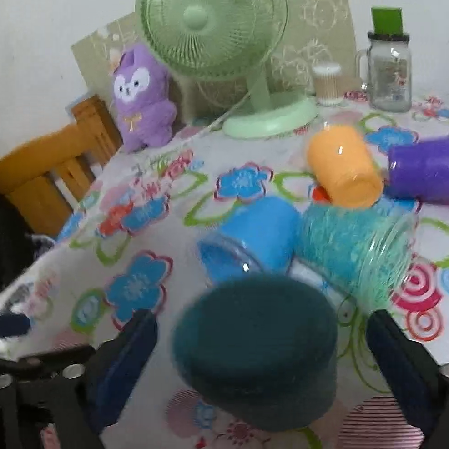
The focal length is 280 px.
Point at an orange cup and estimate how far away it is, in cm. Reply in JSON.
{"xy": [337, 155], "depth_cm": 25.6}
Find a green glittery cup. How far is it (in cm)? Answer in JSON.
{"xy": [360, 249], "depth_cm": 16.7}
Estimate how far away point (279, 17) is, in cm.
27.1
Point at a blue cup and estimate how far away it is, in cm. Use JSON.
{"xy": [257, 241], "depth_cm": 18.8}
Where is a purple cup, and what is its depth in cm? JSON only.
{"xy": [423, 169], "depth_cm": 22.8}
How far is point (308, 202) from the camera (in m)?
0.30
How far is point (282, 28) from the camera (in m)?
0.29
